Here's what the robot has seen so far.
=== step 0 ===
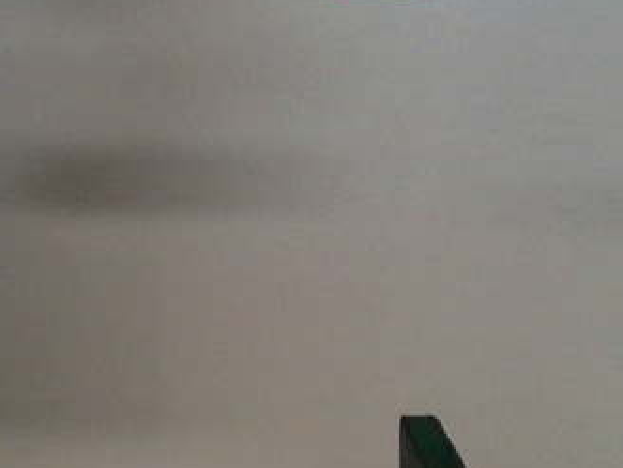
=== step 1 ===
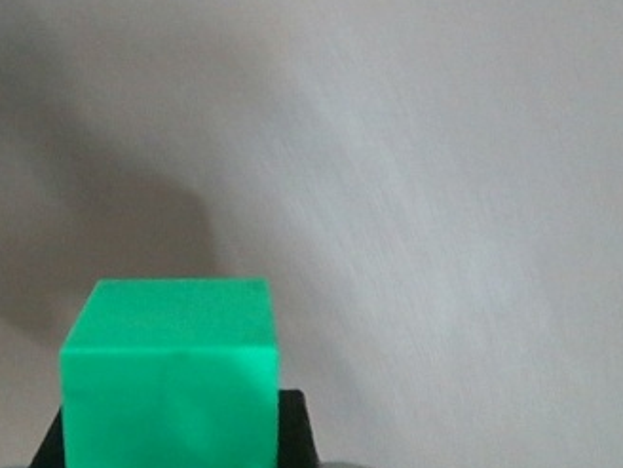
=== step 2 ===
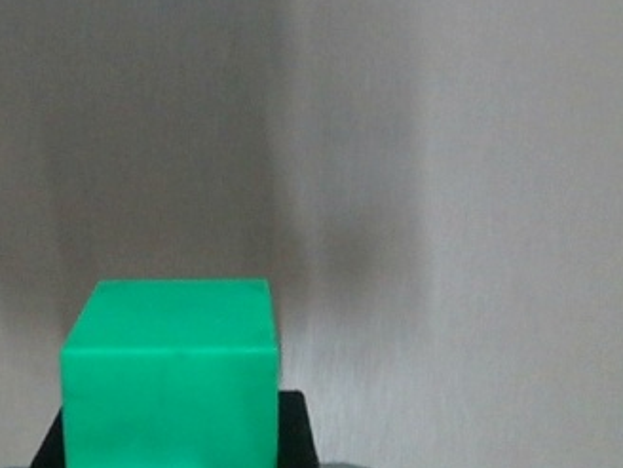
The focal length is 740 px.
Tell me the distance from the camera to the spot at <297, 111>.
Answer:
16.8 centimetres.
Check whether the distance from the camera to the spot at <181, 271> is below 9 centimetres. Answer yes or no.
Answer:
No.
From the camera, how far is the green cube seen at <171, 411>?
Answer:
11.9 centimetres.
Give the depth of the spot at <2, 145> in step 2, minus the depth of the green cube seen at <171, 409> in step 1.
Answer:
4.3 centimetres.
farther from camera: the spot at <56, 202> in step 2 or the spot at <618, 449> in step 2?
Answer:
The spot at <618, 449> in step 2.
